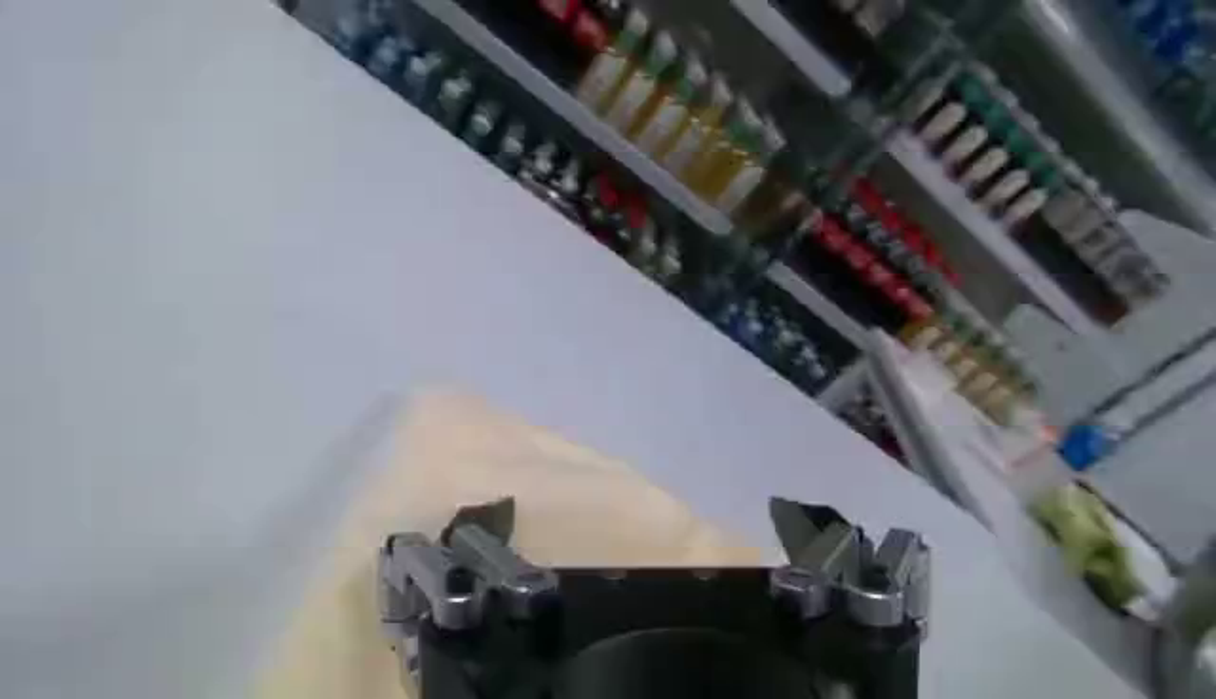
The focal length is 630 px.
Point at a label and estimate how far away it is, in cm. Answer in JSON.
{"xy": [597, 84], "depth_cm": 122.3}
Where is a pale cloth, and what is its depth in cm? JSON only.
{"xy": [597, 517], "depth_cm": 32.7}
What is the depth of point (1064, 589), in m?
0.856
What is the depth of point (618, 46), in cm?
119.7
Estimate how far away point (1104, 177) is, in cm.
164.3
